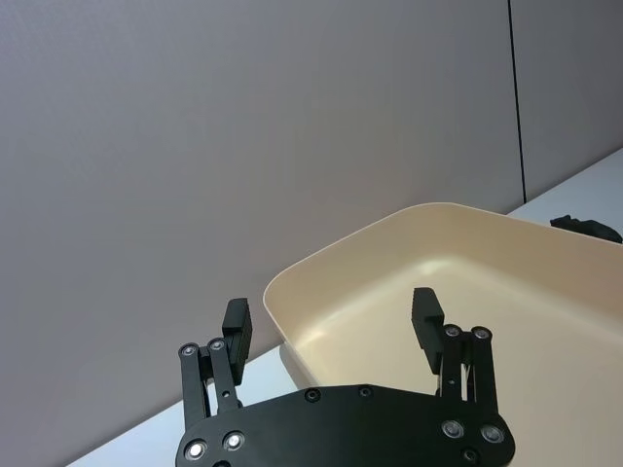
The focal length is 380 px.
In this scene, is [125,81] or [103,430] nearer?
[125,81]

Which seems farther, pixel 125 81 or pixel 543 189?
pixel 543 189

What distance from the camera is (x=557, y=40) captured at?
51.5 centimetres

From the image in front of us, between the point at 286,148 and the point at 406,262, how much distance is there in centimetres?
19.8

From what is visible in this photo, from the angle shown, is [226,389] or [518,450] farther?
[518,450]

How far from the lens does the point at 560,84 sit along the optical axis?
0.539m

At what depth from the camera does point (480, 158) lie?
1.647 ft

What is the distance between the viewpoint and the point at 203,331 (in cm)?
39.0

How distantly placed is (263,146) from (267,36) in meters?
0.095

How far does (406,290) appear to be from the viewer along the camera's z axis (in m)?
0.433

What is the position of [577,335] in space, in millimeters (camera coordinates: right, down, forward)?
(233, 87, 331)

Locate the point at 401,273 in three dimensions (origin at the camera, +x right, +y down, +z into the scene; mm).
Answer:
(107, 45, 451)

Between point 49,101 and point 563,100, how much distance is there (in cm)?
63.0

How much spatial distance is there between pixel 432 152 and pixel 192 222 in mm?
293

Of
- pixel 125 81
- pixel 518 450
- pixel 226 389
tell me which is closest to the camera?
pixel 226 389

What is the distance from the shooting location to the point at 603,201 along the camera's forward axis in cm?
51.7

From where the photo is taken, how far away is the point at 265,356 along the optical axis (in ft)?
1.388

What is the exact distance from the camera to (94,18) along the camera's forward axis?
0.899 feet

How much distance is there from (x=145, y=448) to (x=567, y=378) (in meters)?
0.366

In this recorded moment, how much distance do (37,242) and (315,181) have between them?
0.819ft

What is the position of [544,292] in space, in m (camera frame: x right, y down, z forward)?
(0.226, 0.055, 0.367)

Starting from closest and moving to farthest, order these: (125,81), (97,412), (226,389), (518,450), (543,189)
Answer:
(226,389)
(518,450)
(125,81)
(97,412)
(543,189)

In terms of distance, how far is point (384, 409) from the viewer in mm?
118
